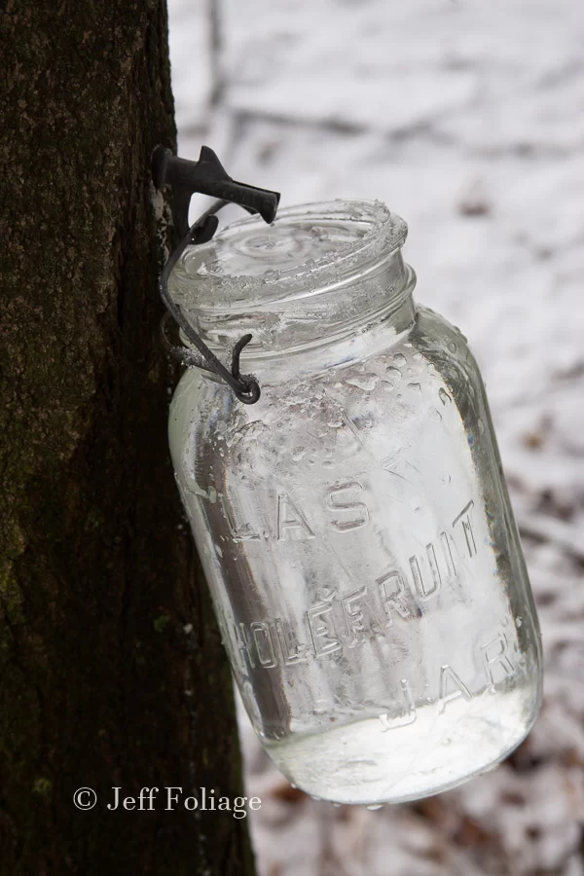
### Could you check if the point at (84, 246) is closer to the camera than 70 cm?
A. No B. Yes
B.

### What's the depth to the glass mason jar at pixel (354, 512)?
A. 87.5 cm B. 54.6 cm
B.

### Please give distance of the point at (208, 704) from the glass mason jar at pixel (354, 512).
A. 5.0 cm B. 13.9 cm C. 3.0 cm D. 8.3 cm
B.

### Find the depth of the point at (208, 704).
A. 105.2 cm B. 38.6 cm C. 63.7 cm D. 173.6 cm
C.

